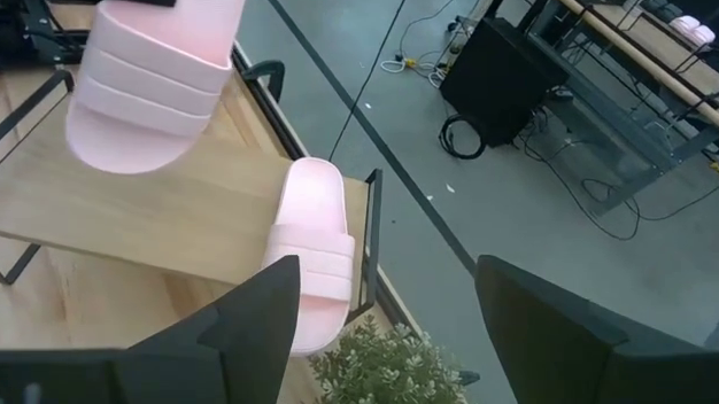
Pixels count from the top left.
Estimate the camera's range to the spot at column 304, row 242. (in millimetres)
About 376mm.

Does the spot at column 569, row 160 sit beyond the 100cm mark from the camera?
Yes.

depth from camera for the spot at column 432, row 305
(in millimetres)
About 1599mm.

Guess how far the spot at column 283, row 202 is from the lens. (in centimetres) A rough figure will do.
About 43cm.

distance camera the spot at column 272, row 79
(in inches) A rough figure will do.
About 33in.

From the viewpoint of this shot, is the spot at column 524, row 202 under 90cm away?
No.

